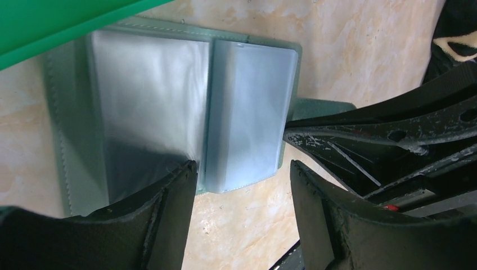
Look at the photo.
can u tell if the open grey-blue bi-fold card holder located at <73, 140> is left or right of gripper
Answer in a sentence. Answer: To center on the open grey-blue bi-fold card holder located at <73, 140>, the arm must translate left.
